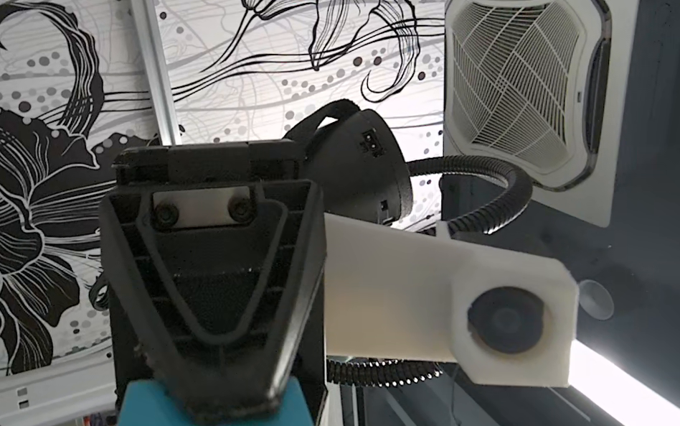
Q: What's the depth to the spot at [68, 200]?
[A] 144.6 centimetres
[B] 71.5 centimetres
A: [B]
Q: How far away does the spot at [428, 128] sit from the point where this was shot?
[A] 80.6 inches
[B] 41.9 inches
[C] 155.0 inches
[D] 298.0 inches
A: [B]
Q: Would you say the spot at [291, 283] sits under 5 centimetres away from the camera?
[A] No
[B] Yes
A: [A]
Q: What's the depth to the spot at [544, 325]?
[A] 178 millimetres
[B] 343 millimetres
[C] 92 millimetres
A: [A]
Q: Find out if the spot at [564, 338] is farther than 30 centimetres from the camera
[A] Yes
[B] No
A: [B]
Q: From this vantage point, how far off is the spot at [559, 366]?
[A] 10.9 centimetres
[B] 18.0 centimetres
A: [B]
